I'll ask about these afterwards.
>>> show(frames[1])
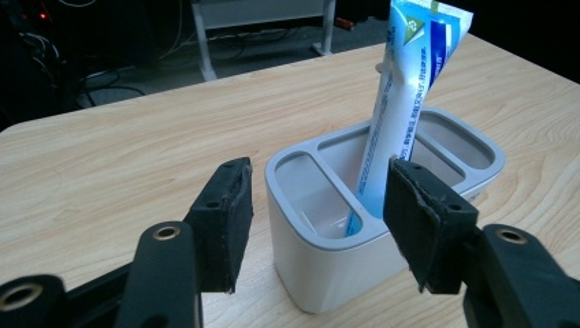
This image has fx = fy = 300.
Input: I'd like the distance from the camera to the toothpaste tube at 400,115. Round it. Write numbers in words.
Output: Seventeen centimetres
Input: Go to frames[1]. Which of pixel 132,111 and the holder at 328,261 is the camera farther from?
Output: Pixel 132,111
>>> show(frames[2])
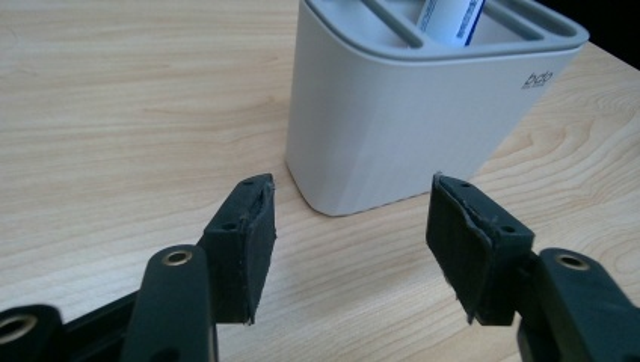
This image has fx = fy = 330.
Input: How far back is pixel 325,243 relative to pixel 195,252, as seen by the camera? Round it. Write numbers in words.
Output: Thirteen centimetres
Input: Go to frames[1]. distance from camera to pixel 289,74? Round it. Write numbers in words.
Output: Forty-seven centimetres
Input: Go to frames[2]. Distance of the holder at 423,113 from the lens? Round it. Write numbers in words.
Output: Fifteen centimetres
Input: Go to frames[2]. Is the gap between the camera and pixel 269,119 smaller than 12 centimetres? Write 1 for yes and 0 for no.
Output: 0
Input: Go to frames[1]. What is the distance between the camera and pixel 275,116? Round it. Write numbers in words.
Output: Forty centimetres
